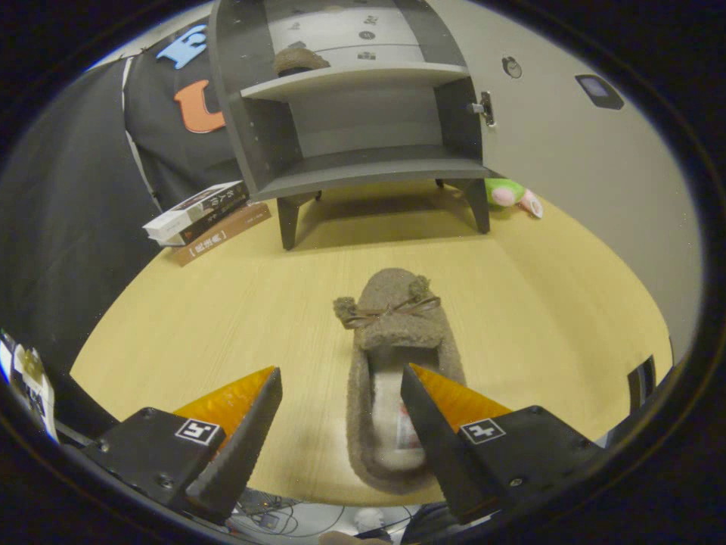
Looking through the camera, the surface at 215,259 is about 18.2 inches away.
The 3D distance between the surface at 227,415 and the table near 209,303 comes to 12.5 inches.
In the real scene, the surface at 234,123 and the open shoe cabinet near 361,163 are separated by 8.3 inches, point to point.
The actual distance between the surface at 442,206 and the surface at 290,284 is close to 14.8 inches.
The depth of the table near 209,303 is 13.2 inches.
